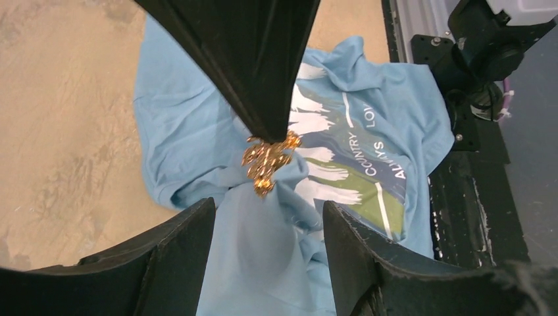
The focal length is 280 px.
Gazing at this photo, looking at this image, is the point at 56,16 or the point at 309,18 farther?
the point at 56,16

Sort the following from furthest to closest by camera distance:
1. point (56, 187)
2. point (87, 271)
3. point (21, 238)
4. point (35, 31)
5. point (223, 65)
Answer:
1. point (35, 31)
2. point (56, 187)
3. point (21, 238)
4. point (223, 65)
5. point (87, 271)

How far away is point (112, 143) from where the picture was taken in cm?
32.7

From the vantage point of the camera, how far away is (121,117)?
34.1 cm

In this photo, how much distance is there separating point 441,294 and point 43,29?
516 mm

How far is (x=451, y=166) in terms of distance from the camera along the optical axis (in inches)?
14.59

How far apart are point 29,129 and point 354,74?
0.395 metres

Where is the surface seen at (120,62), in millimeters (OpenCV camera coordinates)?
(-214, -127, 370)

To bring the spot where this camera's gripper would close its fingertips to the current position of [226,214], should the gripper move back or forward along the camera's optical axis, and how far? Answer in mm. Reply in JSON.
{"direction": "forward", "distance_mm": 109}

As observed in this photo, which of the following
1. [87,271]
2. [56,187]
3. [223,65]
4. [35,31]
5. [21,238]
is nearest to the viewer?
[87,271]

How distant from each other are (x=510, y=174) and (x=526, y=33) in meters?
0.184

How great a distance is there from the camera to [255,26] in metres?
0.118

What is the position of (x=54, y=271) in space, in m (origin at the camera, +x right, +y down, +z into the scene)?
(-0.050, 0.024, 0.061)

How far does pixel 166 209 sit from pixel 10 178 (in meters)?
0.167

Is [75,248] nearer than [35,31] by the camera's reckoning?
Yes

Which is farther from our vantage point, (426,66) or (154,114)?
(426,66)

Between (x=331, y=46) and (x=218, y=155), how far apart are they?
9.73 inches

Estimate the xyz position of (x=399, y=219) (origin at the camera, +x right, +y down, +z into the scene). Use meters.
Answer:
(0.127, 0.065, 0.306)

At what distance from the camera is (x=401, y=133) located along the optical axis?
36.6 cm

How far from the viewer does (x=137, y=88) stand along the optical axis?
0.352 metres

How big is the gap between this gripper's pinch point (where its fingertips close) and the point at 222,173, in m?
0.135

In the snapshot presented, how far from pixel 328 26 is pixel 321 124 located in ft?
0.604

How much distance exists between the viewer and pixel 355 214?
1.029 feet

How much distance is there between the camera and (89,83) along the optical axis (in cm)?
35.3

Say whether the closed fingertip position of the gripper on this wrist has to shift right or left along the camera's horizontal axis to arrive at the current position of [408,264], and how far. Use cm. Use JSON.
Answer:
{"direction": "right", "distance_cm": 3.9}

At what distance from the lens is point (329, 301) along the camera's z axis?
0.269 meters

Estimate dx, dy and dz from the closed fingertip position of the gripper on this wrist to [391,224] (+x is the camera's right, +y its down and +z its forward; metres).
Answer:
(0.124, 0.046, 0.156)
